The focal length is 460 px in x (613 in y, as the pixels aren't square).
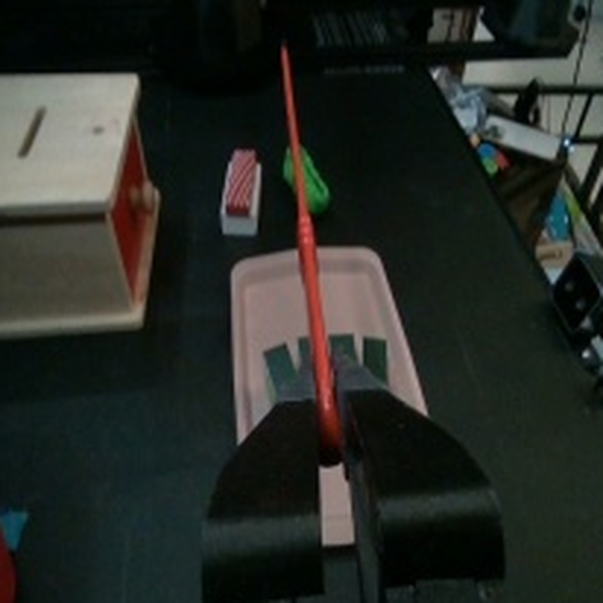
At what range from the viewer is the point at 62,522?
0.978ft

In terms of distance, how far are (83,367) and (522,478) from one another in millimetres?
337

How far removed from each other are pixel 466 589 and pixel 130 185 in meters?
0.367

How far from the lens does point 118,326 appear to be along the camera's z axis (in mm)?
381

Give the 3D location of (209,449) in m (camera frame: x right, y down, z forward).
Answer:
(-0.066, 0.079, 0.329)

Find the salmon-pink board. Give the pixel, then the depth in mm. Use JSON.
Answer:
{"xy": [376, 300], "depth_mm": 406}

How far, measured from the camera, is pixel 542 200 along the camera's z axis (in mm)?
893

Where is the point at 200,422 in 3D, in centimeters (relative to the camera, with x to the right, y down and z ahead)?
(-7.4, 6.7, 34.0)

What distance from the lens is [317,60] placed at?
645 mm

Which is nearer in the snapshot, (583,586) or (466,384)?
(583,586)

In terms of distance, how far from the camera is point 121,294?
0.369 m

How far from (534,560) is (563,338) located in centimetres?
16.6

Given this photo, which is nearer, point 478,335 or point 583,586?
point 583,586

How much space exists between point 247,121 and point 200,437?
12.95 inches

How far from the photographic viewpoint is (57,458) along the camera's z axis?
0.322 m

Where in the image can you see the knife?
[311, 285]

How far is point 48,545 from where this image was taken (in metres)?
0.290

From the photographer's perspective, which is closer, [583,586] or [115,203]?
[583,586]

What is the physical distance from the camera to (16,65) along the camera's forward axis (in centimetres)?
61.1
